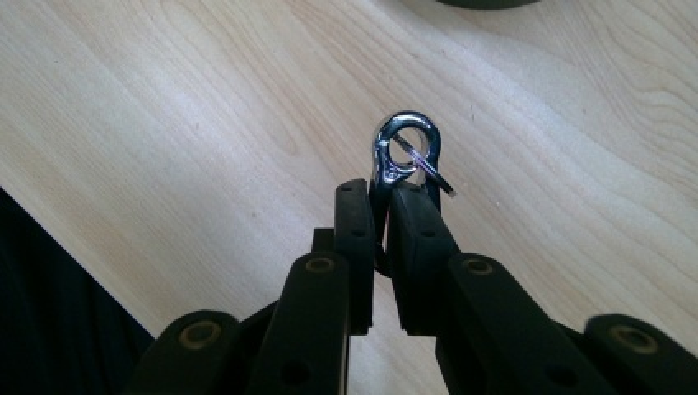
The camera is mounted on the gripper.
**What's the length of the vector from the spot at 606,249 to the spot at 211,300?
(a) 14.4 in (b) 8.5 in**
(b) 8.5 in

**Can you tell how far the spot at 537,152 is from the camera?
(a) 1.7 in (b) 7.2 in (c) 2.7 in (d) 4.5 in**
(b) 7.2 in

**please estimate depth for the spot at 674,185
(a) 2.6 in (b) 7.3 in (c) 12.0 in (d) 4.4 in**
(b) 7.3 in

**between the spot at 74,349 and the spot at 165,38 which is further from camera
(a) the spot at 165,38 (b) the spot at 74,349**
(b) the spot at 74,349

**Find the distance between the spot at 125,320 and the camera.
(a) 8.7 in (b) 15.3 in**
(a) 8.7 in

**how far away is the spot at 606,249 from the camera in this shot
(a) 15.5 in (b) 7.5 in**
(b) 7.5 in

